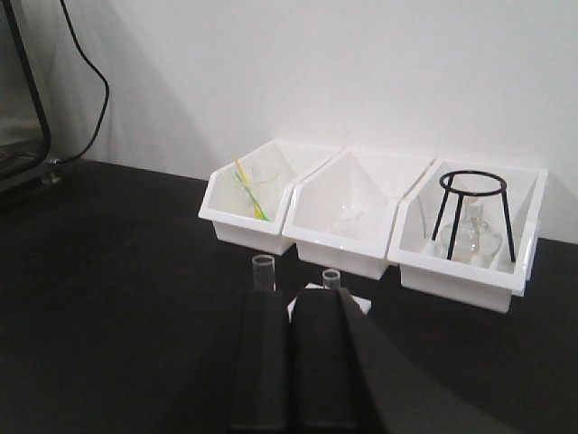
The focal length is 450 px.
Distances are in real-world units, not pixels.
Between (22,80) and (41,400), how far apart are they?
2.505ft

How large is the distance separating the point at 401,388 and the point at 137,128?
1.084 m

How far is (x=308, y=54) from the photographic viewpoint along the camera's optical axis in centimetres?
76.7

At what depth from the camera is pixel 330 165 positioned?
2.411ft

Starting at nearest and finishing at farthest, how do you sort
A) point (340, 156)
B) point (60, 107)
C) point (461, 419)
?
point (461, 419)
point (340, 156)
point (60, 107)

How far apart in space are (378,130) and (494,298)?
338 millimetres

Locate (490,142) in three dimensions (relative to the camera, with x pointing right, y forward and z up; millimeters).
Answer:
(302, 678, 92)

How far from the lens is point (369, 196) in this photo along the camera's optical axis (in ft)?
2.628

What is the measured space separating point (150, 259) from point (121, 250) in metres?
0.071

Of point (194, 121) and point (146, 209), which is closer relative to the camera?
point (146, 209)

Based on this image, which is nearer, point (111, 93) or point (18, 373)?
point (18, 373)

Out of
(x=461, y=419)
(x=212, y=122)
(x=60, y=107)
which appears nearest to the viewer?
(x=461, y=419)

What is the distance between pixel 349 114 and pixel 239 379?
730 mm

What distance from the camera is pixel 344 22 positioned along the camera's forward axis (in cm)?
71.4

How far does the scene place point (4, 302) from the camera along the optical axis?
2.098ft

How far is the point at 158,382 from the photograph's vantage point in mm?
485

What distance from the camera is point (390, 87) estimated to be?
72.0cm

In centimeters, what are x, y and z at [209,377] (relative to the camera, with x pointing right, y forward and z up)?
(-1.5, 8.1, -3.1)

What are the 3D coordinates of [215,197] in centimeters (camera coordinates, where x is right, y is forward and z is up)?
(-12.3, 72.9, 0.9)

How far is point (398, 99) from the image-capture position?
28.42 inches

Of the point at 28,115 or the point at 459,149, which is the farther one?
the point at 28,115

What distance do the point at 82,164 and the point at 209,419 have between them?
49.41 inches

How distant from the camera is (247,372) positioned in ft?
0.263
